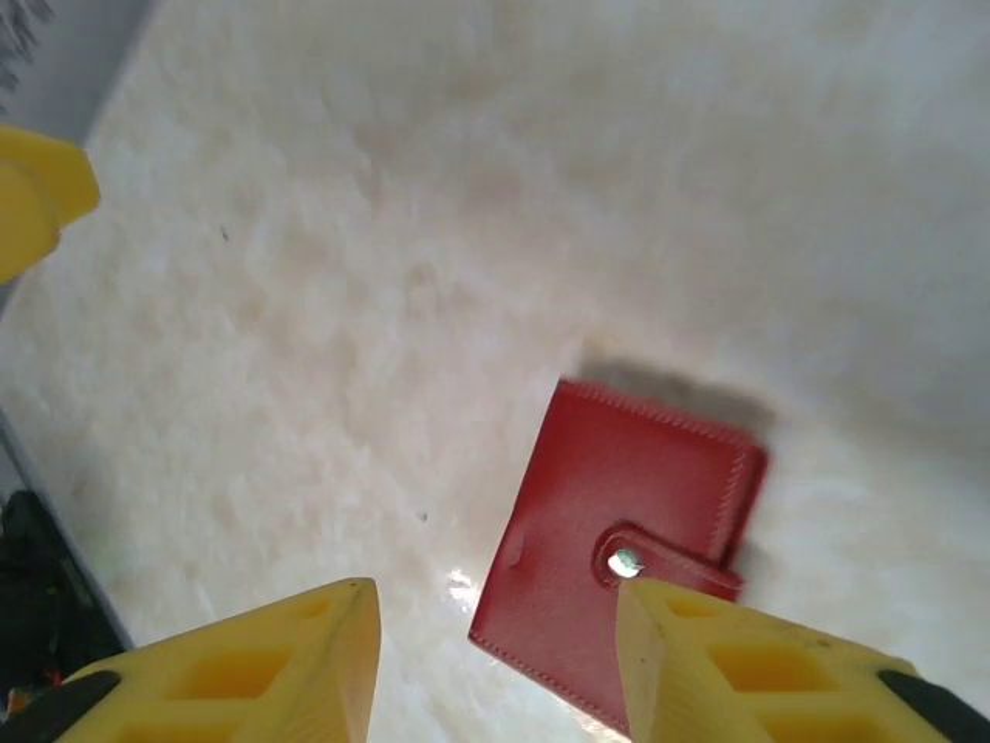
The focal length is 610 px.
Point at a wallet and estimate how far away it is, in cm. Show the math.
Pixel: (641, 480)
Edge pixels: (570, 703), (676, 411)
Apparent span = sqrt((676 - 570)^2 + (703 - 411)^2) = 311 px
Physical span: about 10.4 cm
Distance = focal length * physical span / apparent span = 610 * 10.4 / 311 = 20.4 cm
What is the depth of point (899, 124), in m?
0.20
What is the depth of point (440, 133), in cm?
29.8
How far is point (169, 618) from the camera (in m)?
0.33
